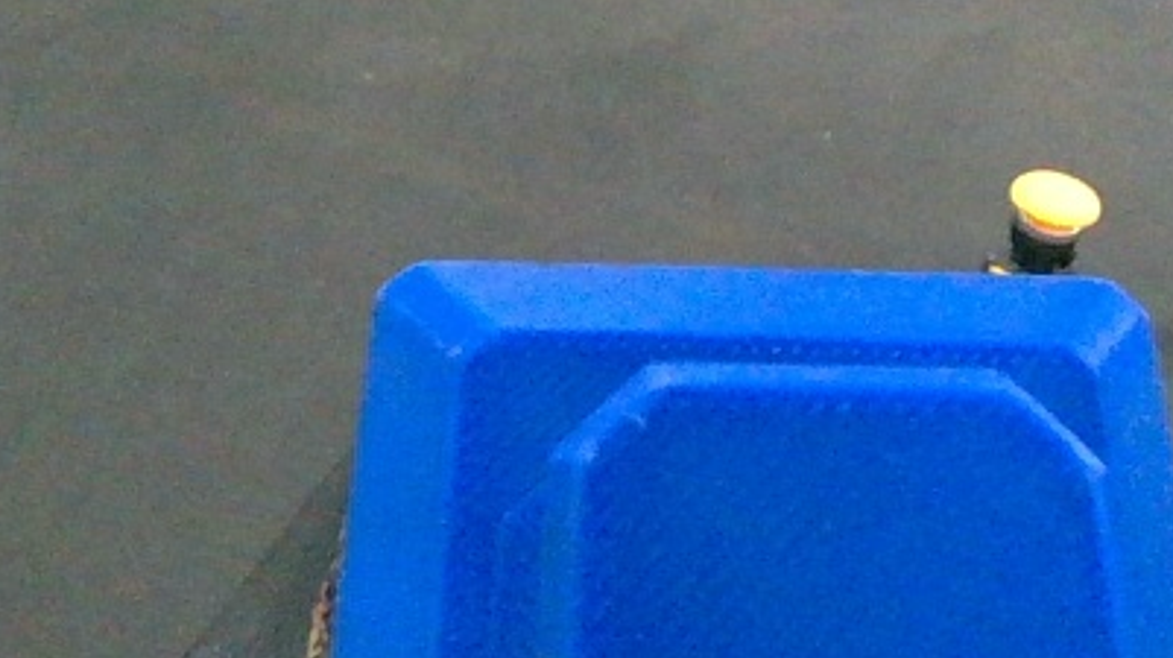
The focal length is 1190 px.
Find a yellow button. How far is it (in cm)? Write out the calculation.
Position in the image: (1054, 200)
Opposite edges: (1010, 186), (1094, 220)
Size in pixels = sqrt((1094 - 1010)^2 + (220 - 186)^2) = 91 px
Actual size ≈ 3.9 cm
Depth = focal length * actual size / size in pixels = 1190 * 3.9 / 91 = 51.0 cm
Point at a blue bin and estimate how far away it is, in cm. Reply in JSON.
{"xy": [741, 562], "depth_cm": 6.3}
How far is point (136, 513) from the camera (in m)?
0.438
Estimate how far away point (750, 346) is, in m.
0.067
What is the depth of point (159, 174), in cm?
62.6
